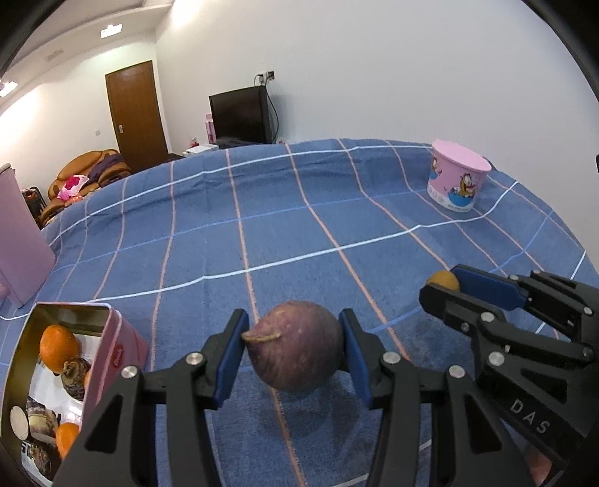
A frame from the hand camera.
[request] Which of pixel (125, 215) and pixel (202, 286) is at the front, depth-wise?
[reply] pixel (202, 286)
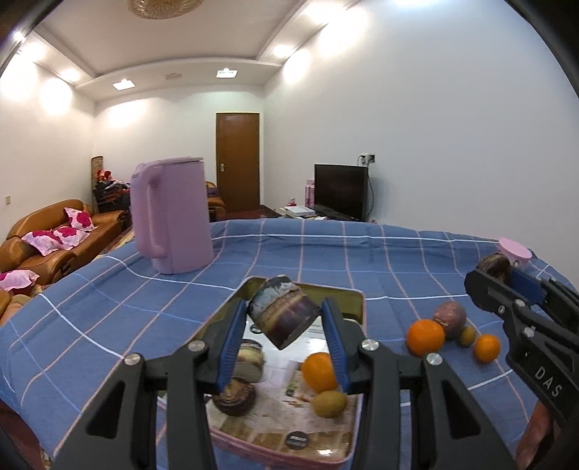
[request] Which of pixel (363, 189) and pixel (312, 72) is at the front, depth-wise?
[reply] pixel (363, 189)
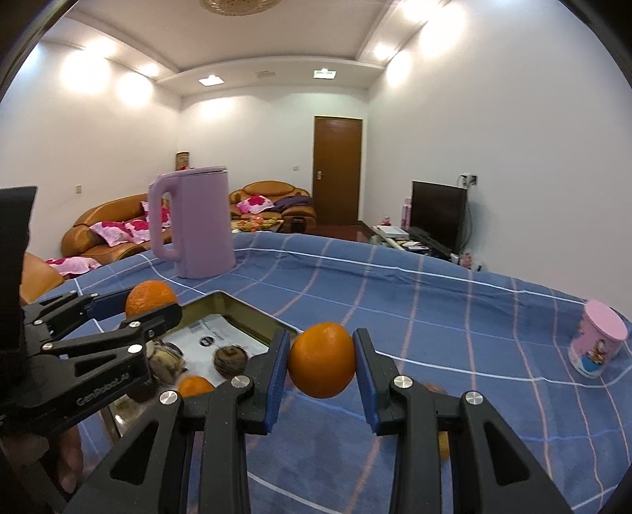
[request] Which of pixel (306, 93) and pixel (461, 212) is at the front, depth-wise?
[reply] pixel (461, 212)
